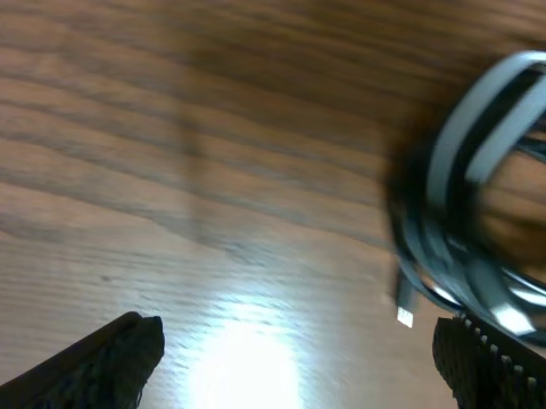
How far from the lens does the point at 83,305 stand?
157 millimetres

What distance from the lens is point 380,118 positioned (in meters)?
0.15

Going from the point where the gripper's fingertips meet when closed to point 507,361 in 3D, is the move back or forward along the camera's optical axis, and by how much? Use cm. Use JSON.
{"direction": "back", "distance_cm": 2.6}

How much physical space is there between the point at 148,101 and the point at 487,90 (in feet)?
0.41

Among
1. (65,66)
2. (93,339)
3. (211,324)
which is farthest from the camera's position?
(211,324)

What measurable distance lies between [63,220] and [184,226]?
47 mm

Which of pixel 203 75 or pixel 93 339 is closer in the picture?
pixel 93 339

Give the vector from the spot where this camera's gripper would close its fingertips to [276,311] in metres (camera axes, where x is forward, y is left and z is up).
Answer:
(0.065, 0.004, -0.013)

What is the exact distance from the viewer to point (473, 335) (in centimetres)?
8.4

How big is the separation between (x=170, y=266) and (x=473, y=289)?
12.0 cm

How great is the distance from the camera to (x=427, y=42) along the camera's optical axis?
14.1 cm

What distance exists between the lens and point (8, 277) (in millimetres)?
154

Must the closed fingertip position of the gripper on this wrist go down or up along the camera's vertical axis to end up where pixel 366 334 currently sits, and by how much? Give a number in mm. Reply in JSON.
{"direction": "down", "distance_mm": 25}

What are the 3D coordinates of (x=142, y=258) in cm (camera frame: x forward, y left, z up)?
(15.4, 5.2, -2.2)

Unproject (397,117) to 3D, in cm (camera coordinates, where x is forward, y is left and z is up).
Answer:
(14.6, -5.0, 3.5)

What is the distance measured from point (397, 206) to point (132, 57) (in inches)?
4.62

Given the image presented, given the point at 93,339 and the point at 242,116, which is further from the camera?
the point at 242,116

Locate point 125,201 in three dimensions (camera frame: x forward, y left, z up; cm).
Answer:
(14.9, 5.7, 0.1)

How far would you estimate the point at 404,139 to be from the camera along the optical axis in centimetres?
14.8

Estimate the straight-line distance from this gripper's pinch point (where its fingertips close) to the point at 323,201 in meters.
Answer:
0.07

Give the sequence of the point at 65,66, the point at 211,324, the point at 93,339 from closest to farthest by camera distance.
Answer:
1. the point at 93,339
2. the point at 65,66
3. the point at 211,324

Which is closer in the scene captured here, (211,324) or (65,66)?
(65,66)

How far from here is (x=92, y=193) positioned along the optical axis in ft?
0.49

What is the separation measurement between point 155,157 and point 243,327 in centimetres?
8.0

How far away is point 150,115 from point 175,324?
0.09 meters

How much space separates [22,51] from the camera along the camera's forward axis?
13.8cm

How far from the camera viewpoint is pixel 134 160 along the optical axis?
146 mm
